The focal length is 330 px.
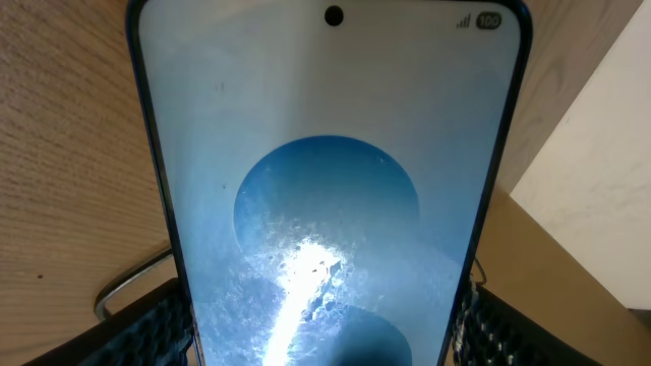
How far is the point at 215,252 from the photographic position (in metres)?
0.082

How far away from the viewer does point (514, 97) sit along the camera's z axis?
0.069 metres

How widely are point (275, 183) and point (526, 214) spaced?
3.225ft

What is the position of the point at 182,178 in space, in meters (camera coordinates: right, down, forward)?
(-0.033, -0.001, 0.075)

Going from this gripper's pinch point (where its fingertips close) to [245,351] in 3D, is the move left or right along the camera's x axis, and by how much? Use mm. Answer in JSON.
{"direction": "left", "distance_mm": 24}

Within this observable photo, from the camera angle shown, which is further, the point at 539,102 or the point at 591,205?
the point at 591,205

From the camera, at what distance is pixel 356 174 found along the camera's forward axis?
2.96 inches

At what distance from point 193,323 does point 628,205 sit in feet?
2.251

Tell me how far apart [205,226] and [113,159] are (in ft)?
0.243

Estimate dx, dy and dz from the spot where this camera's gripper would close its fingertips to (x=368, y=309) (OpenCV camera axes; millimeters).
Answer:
(12, 1, -5)

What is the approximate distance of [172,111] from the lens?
0.228ft

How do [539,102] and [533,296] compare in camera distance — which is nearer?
[539,102]

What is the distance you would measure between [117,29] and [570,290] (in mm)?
1002

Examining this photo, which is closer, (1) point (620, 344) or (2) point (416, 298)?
(2) point (416, 298)

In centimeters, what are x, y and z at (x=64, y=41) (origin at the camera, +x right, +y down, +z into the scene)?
(-7.1, -3.9, 8.8)

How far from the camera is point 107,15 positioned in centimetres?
9.0

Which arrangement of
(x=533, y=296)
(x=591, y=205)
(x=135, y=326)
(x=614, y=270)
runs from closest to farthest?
(x=135, y=326)
(x=591, y=205)
(x=614, y=270)
(x=533, y=296)

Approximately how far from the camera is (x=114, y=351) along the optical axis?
6.5 centimetres

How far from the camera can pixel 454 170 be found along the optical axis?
7.5 centimetres

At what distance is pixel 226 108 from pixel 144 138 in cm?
7.6

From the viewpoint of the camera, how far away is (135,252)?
18.0 centimetres

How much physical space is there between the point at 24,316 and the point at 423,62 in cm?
22.7

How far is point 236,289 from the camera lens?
0.087 metres

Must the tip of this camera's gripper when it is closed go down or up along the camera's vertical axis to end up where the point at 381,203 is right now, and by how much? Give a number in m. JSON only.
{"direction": "up", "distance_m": 0.029}

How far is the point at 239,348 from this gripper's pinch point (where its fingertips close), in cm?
3.0

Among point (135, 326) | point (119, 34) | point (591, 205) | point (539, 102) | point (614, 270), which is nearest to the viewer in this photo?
point (135, 326)

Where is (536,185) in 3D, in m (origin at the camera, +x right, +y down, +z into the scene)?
(0.476, 0.005, 0.749)
